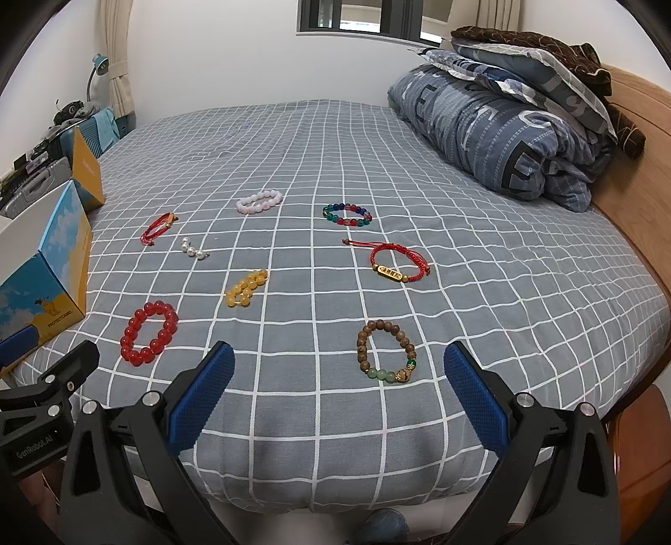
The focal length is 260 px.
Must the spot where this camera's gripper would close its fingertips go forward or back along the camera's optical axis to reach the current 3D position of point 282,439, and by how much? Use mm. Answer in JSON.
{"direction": "forward", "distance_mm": 25}

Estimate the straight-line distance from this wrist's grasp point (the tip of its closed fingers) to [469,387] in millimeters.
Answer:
67

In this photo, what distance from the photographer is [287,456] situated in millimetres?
146

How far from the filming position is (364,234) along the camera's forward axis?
1.138ft

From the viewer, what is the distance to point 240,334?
0.217m

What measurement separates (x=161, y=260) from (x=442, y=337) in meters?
0.347

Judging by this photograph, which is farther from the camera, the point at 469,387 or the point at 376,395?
the point at 376,395

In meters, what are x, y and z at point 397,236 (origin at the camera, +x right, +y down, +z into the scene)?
(0.076, -0.050, 0.347)

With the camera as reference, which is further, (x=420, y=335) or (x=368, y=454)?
(x=420, y=335)

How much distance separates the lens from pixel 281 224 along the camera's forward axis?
35.1 cm

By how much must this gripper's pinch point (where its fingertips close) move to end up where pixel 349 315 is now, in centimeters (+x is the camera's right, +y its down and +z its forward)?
(0.6, 0.4, 11.6)

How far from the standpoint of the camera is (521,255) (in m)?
0.326

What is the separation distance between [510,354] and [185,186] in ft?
2.063

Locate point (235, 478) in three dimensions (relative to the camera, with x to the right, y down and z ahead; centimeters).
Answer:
(-7.6, 14.6, 12.8)

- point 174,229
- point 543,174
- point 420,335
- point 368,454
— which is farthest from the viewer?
point 543,174

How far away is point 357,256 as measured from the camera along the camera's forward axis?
0.311m

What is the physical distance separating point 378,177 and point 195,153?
586 millimetres

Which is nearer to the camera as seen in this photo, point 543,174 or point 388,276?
point 388,276

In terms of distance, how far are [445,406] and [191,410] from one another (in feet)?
0.596

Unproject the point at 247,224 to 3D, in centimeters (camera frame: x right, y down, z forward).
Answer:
(-13.4, -6.9, 34.5)

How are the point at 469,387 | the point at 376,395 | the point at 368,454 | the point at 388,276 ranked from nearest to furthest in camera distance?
the point at 469,387 → the point at 368,454 → the point at 376,395 → the point at 388,276

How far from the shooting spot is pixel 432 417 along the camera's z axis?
16.9 cm

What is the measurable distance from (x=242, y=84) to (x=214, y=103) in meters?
0.172

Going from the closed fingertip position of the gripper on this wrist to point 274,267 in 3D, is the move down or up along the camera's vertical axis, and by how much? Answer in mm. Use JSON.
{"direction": "up", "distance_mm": 42}

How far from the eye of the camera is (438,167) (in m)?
0.641

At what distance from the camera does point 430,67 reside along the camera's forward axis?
0.764 meters

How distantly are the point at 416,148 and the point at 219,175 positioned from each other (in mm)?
621
